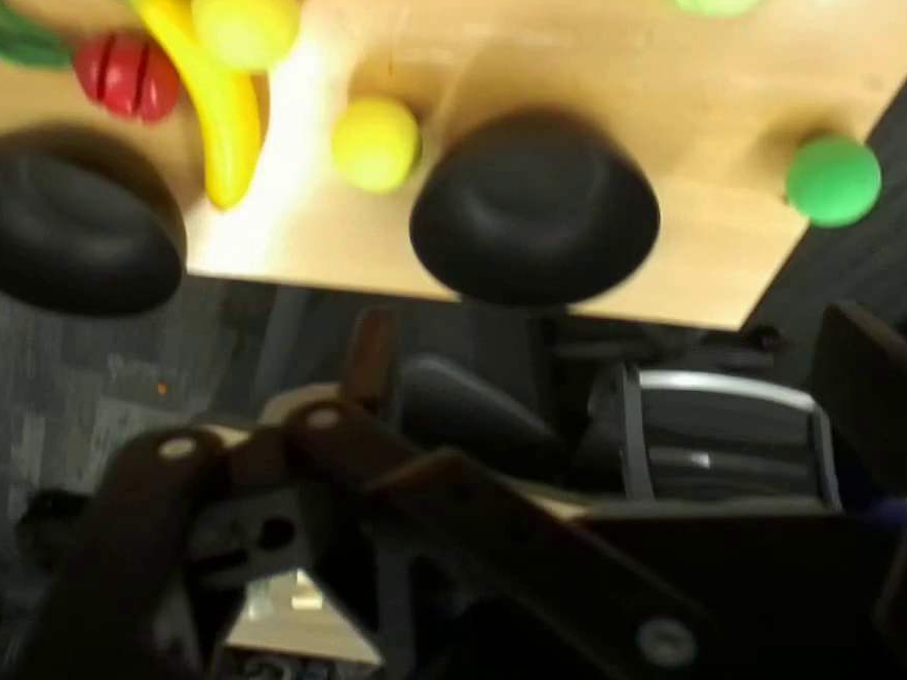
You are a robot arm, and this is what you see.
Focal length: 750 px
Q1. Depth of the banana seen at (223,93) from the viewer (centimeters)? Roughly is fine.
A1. The depth is 50 cm.

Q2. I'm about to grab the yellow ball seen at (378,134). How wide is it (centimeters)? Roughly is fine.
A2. Something like 6 cm.

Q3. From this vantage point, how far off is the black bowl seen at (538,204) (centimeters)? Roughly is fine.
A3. Depth: 55 cm.

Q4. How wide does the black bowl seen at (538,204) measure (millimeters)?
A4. It's about 164 mm across.

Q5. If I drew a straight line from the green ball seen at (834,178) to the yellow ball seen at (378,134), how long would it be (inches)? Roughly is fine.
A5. It's about 12 in.

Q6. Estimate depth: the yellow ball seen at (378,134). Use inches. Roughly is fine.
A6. 20 in or so.

